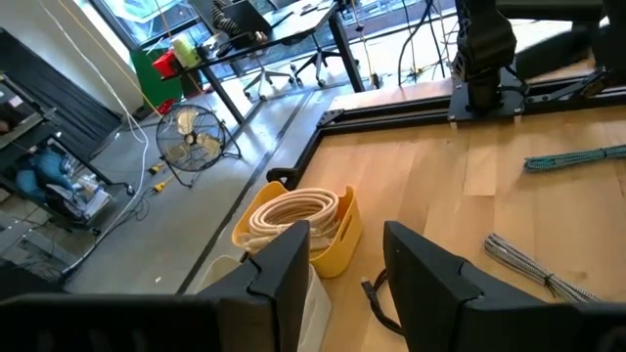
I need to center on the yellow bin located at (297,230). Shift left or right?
left
